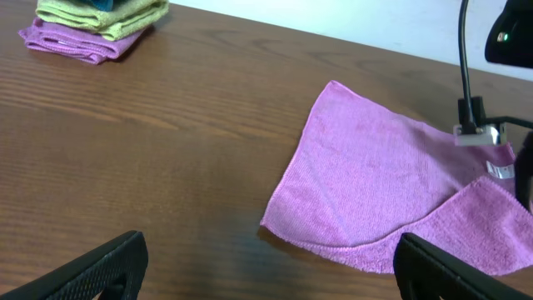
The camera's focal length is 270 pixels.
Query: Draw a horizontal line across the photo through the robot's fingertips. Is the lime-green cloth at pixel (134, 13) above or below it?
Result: above
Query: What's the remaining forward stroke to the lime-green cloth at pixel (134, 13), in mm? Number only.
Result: 362
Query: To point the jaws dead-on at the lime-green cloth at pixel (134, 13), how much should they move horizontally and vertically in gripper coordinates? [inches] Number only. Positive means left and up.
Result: 7.6, 3.1
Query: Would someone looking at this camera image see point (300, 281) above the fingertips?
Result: no
